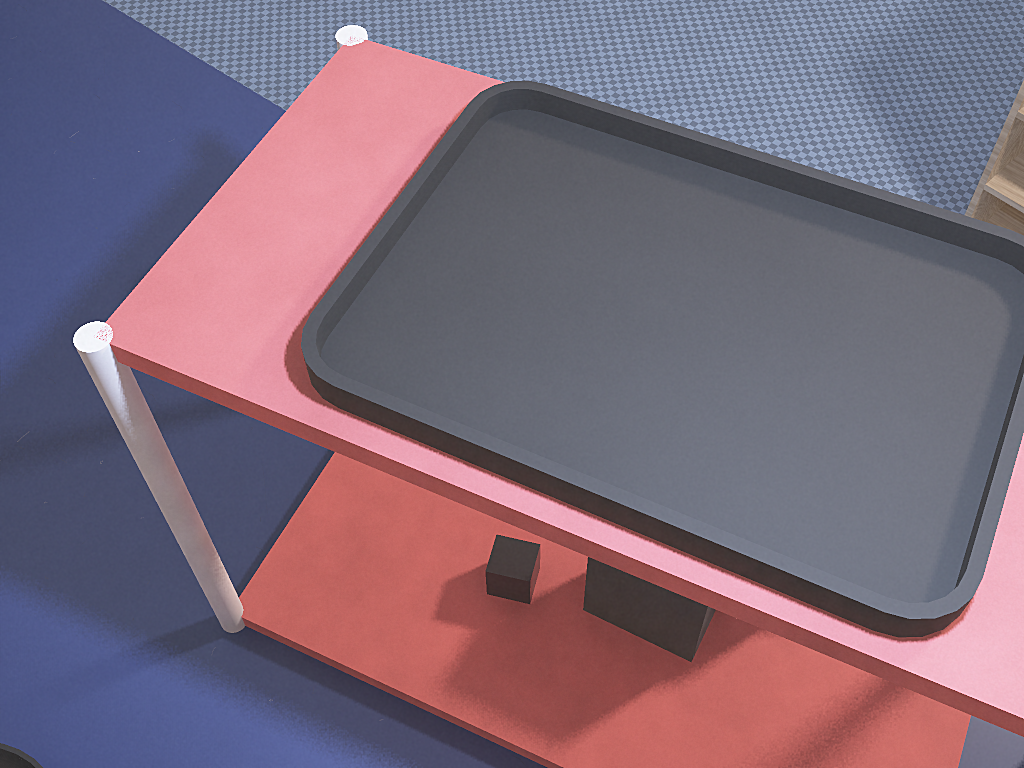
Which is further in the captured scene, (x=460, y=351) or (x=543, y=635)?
(x=543, y=635)

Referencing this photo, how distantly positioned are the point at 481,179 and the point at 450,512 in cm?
29.7

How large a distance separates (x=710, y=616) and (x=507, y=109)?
338mm

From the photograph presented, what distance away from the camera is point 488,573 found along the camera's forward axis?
0.74 m

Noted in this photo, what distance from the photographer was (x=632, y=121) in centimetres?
57.5

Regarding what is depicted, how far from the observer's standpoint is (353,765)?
714 millimetres

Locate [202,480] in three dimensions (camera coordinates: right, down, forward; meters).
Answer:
(-0.221, 0.069, 0.833)

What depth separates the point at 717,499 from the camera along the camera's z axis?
46.5 cm

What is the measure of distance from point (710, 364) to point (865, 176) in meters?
1.88

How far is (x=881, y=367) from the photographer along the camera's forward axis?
502 mm

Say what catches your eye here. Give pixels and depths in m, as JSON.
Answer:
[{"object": "tray", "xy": [697, 349], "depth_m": 0.509}]

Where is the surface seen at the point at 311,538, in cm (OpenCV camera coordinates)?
(-13.6, 10.5, 78.9)

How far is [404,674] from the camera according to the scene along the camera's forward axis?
28.84 inches

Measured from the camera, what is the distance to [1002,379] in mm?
498

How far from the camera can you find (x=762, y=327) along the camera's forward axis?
0.52 m

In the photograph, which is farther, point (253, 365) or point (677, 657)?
point (677, 657)

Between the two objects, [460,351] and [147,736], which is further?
[147,736]

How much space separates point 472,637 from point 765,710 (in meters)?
0.19
